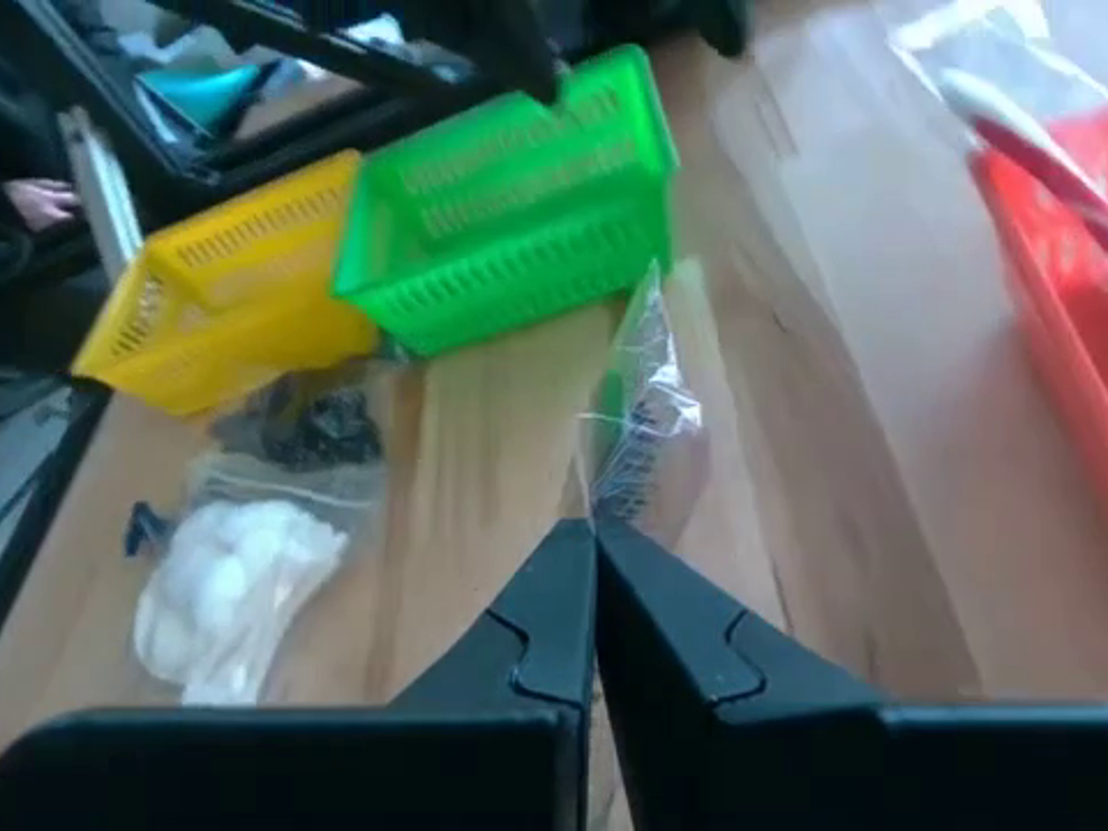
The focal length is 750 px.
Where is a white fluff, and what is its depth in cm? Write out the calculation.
Location: (255, 552)
Edge pixels: (175, 682), (285, 501)
Apparent size = sqrt((285 - 175)^2 + (682 - 501)^2) = 212 px
Actual size ≈ 7.7 cm
Distance from the camera = focal length * actual size / apparent size = 750 * 7.7 / 212 = 27.2 cm
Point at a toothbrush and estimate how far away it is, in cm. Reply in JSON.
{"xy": [979, 102], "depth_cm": 21.3}
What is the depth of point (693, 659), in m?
0.064
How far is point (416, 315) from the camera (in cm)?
32.6
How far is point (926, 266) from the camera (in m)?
0.273
